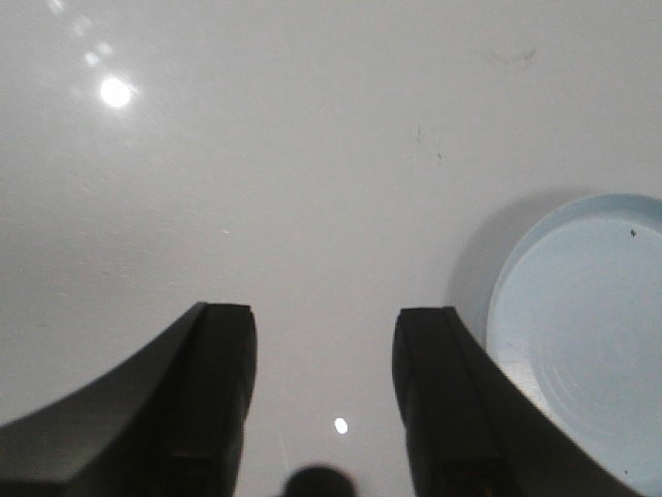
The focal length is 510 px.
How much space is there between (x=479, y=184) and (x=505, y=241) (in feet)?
0.127

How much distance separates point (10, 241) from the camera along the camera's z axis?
278 mm

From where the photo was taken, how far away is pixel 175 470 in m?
0.076

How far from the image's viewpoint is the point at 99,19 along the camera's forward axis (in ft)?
0.990

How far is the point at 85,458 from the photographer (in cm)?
6.3

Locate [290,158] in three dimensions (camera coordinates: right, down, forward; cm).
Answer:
(-2.5, -4.0, 30.5)

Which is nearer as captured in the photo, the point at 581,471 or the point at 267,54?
the point at 581,471

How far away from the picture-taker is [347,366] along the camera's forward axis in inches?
11.43

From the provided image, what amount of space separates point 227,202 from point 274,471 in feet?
0.495

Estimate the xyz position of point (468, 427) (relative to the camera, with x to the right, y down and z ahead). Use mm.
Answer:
(21, 31, 78)

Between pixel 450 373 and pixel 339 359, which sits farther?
pixel 339 359

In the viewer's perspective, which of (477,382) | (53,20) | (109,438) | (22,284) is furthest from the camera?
(53,20)

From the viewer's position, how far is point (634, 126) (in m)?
0.340

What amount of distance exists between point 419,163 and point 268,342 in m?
0.141

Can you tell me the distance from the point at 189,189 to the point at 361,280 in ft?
0.371

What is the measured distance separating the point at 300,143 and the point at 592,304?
20.5cm

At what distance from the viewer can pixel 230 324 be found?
4.23 inches

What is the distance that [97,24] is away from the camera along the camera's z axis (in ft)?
0.988

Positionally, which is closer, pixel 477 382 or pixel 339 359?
pixel 477 382

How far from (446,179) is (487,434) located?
0.828 ft

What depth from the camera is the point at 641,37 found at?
351 millimetres

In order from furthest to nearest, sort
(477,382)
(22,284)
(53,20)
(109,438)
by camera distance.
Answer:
(53,20) → (22,284) → (477,382) → (109,438)

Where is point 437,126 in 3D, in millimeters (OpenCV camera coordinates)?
(66, -62, 321)
